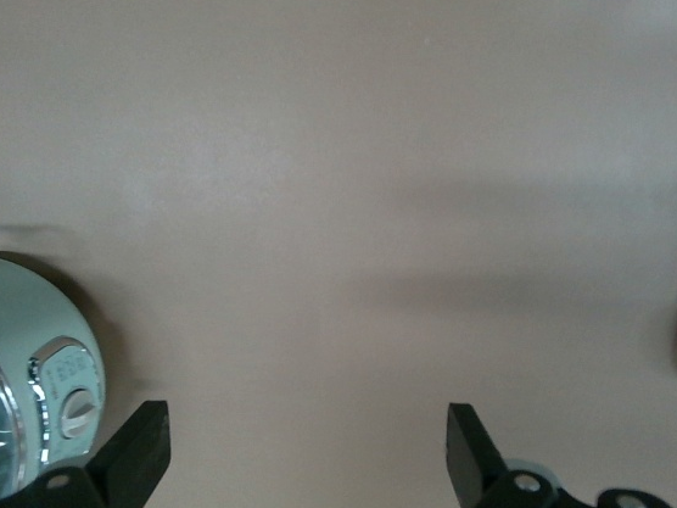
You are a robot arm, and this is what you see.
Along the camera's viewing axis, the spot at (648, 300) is 0.455 meters out.
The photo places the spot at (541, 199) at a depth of 0.445 meters.
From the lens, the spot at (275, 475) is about 0.495 meters away.
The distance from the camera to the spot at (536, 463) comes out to 0.483 meters.
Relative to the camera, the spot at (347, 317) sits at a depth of 0.468 meters.
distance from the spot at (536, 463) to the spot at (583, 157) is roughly 0.309 meters
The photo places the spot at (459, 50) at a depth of 0.428 meters.
